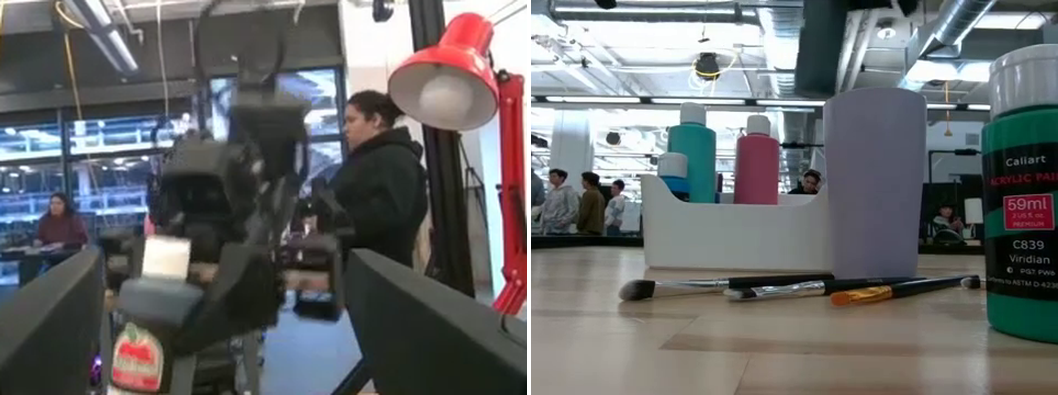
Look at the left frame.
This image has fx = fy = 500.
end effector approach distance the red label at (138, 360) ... 0.127 m
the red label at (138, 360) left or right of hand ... left
